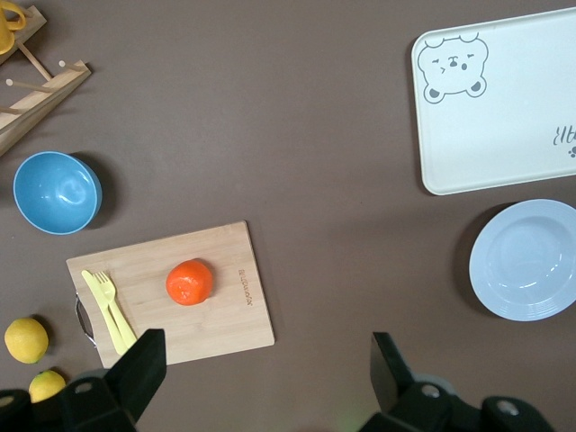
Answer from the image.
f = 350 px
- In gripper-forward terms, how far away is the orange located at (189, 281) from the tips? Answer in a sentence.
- The orange located at (189, 281) lies ahead of the gripper tips, along the gripper axis, by 15.4 in.
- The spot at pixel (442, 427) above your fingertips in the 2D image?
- No.
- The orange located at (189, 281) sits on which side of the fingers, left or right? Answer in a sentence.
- The side of the gripper that the orange located at (189, 281) is on is the left.
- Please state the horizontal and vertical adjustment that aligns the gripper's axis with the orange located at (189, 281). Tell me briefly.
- You'd move 6.0 in to the left and 2.8 in down.
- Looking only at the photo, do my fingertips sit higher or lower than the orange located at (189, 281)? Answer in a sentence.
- In the photo, the fingertips appear lower than the orange located at (189, 281).
